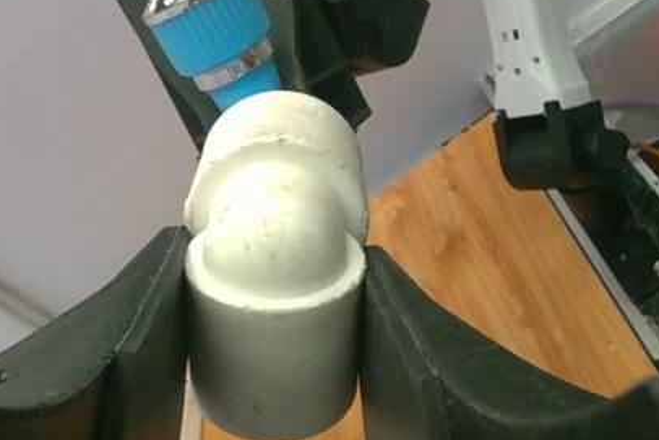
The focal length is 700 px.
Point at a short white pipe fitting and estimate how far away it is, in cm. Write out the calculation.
Pixel: (278, 192)
Edge pixels: (187, 266), (364, 266)
Span in the image = 364 - 187 = 177 px
Real span: about 3.1 cm
Distance from the camera = focal length * real span / span in the image = 700 * 3.1 / 177 = 12.3 cm
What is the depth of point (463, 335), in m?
0.094
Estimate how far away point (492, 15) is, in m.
0.570
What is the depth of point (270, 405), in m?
0.124
